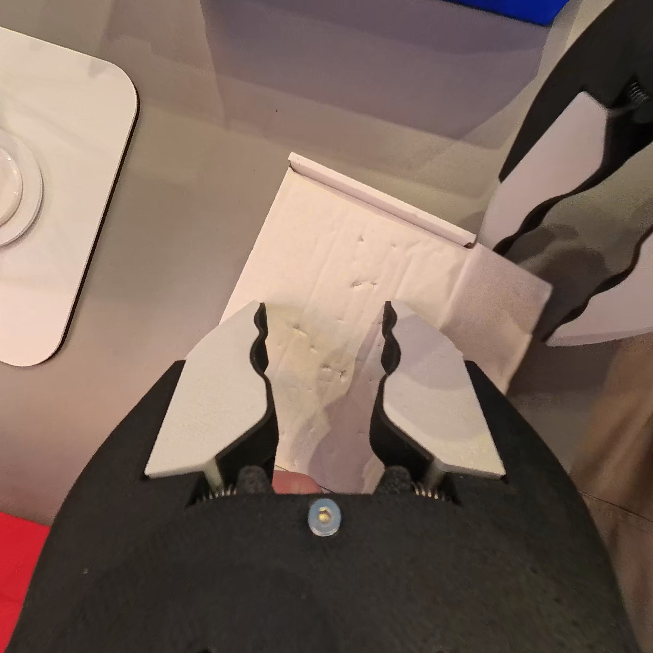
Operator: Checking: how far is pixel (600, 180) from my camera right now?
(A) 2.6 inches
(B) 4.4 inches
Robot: B
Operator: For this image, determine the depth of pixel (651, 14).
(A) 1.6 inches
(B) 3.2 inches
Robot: B
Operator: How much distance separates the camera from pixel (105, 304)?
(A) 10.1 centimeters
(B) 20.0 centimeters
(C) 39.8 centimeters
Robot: B
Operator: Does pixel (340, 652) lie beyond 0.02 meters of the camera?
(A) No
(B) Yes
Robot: B
